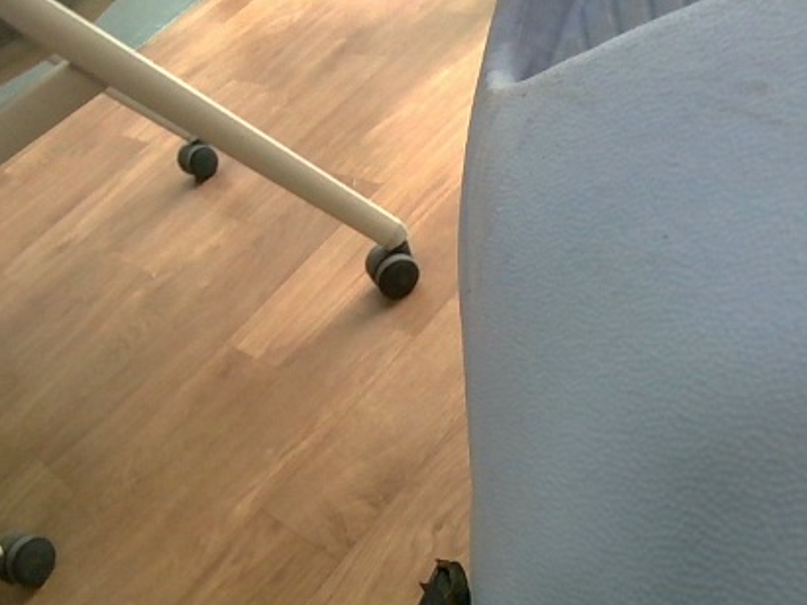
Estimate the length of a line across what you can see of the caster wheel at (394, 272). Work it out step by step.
Actual size ≈ 5.5 cm
Endpoints: (382, 248), (406, 296)
Size in the image = √((406 - 382)² + (296 - 248)²) = 54 px
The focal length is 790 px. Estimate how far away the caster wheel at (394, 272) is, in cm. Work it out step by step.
Depth = focal length · actual size / size in the image = 790 · 5.5 / 54 = 80.5 cm
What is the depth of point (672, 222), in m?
0.068
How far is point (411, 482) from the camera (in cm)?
68.8
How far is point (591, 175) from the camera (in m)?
0.074
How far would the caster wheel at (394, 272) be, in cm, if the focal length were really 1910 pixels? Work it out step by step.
Depth = focal length · actual size / size in the image = 1910 · 5.5 / 54 = 194.5 cm
